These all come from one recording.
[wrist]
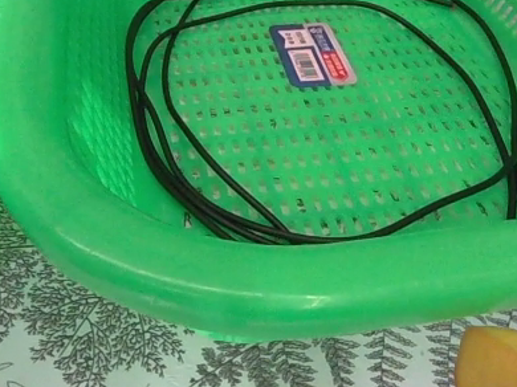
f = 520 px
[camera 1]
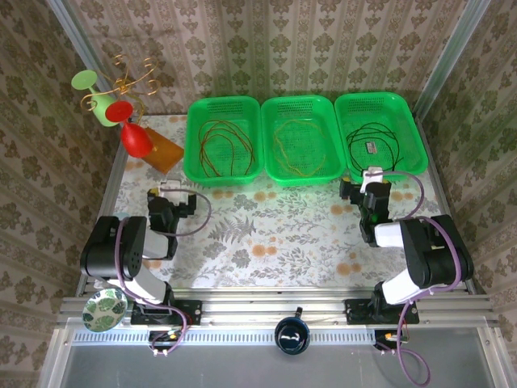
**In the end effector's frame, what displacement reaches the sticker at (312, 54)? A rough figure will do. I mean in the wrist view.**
right 2 inches, up 0 inches, forward 8 inches

